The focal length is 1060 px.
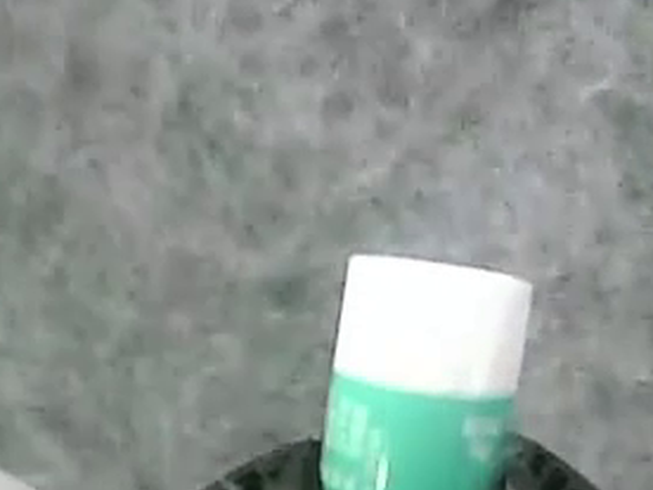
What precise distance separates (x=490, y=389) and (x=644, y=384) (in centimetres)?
6.6

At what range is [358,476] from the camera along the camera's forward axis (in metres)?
0.12

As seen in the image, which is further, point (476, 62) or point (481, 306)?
point (476, 62)

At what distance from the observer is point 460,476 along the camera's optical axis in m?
0.12

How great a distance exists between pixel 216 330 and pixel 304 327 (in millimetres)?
16

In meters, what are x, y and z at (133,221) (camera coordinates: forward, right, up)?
(0.199, -0.034, 0.004)

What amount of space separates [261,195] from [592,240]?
0.06m

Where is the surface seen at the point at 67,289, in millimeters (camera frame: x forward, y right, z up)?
(203, -47, -8)

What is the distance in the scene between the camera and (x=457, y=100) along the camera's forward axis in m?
0.18

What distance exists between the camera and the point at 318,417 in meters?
0.19

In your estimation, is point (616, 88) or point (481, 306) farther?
point (616, 88)

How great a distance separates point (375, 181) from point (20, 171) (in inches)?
2.62

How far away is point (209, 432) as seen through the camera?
0.640ft

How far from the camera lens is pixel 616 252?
0.17m

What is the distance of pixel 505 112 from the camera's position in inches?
7.12

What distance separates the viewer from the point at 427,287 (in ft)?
0.39

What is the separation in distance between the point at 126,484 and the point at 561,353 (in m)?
0.08

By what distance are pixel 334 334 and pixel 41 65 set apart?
73 mm

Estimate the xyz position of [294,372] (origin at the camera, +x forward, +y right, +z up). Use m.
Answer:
(0.190, -0.006, -0.023)

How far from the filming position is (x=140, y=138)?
0.20 m

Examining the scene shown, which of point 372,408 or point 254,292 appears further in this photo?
point 254,292
